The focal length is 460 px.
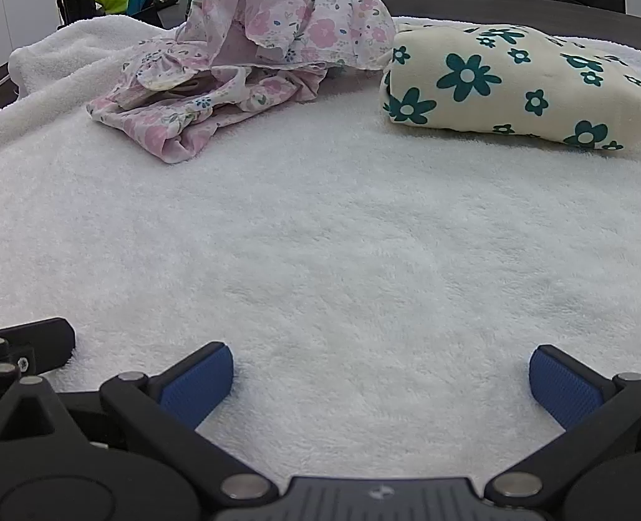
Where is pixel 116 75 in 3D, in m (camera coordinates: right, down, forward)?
(-0.203, -0.174, 0.396)

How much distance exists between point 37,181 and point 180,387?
24.7 centimetres

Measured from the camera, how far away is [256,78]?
1.003 ft

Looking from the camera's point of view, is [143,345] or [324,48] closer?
[143,345]

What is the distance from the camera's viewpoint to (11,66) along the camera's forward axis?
376mm

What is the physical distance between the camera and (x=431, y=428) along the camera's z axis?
5.21 inches

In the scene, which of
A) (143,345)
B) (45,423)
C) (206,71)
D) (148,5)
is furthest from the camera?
(148,5)

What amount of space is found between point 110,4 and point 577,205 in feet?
2.840

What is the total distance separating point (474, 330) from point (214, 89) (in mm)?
234

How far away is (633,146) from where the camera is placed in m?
0.256

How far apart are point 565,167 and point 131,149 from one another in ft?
0.907

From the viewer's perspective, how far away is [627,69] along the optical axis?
247 millimetres

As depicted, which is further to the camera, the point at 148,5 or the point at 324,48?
the point at 148,5

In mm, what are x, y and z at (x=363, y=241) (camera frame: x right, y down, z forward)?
(19, -8, 202)

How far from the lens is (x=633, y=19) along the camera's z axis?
25.55 inches

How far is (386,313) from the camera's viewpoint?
0.169m

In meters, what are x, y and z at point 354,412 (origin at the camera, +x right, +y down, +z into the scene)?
(0.010, 0.047, 0.140)

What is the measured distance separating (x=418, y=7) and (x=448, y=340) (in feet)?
2.064

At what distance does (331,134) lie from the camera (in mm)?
283

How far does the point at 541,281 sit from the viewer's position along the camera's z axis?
0.569ft

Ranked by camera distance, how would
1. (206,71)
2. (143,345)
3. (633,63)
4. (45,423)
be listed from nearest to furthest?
(45,423) → (143,345) → (206,71) → (633,63)

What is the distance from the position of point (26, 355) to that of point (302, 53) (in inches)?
10.43
